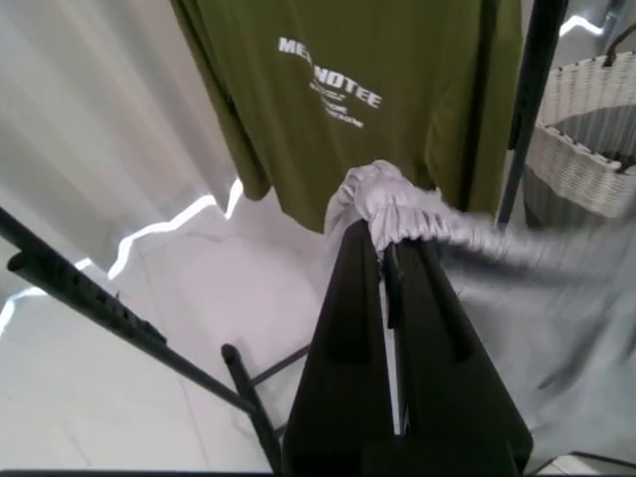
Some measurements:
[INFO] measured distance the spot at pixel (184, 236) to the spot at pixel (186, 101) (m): 0.45
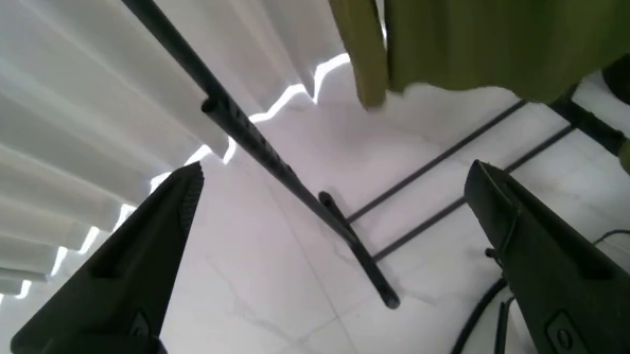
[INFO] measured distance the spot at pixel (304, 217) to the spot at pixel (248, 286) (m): 0.29
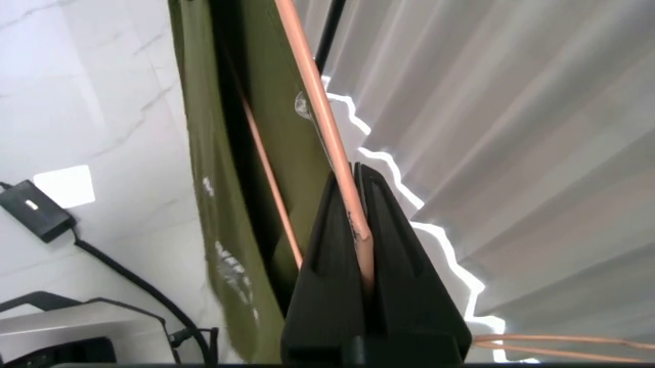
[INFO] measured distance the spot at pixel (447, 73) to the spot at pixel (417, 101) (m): 0.17
